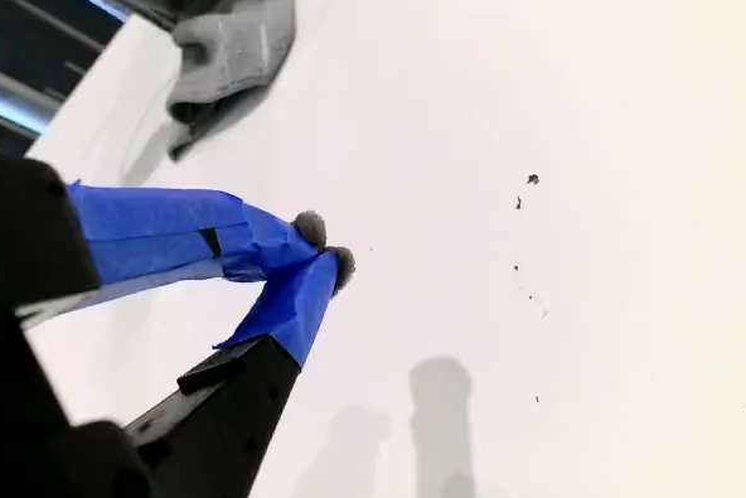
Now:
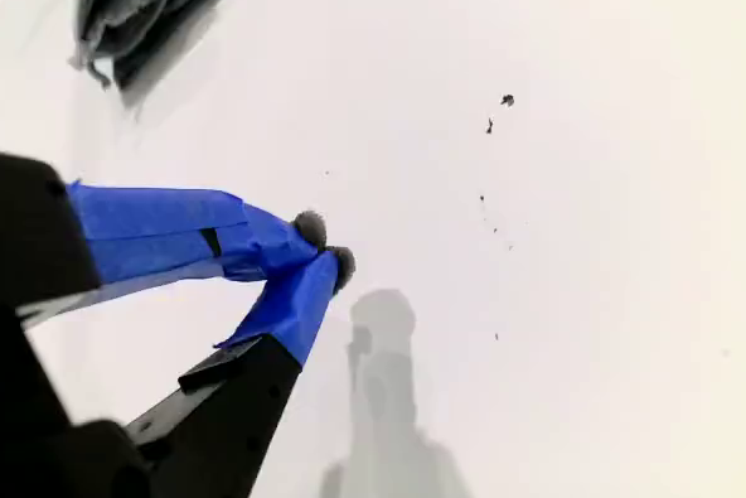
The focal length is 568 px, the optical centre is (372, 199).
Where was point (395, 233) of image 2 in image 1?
[439, 303]
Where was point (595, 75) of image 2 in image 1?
[607, 156]
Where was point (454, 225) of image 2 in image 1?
[494, 292]
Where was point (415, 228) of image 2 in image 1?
[458, 297]
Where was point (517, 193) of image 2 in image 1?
[549, 261]
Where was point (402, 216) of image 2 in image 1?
[445, 287]
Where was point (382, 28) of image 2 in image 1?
[414, 124]
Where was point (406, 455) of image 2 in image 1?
out of view
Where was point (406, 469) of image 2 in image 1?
out of view
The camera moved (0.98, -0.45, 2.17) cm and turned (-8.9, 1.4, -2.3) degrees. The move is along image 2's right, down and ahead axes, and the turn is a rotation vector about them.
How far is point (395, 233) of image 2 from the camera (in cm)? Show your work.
In image 1: (439, 303)
Lens distortion: small
Without the rotation = (439, 303) rotated by (8.9, -1.4, 2.3) degrees = (422, 216)
Disparity in x = 422 − 395 = 27 px
Pixels from centre = 422 − 372 = 50 px
Depth = (focal length × move right − pixels from centre × move ahead) ÷ disparity = (568 × 0.98 − 50 × 2.17) ÷ 27 = (556.64 − 108.5) ÷ 27 = 448.14 ÷ 27 = 16.6 cm
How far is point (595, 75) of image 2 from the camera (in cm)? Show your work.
In image 1: (607, 156)
Lens distortion: small
Without the rotation = (607, 156) rotated by (8.9, -1.4, 2.3) degrees = (599, 76)
Disparity in x = 599 − 595 = 4 px, too small to triangulate
Depth ≈ 14.0 cm
